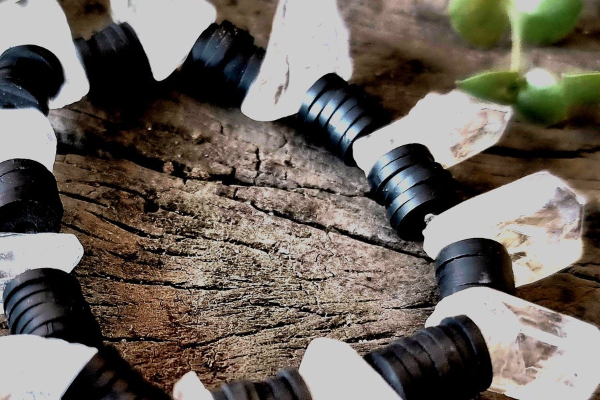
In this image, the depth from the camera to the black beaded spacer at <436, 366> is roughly 165 millimetres.
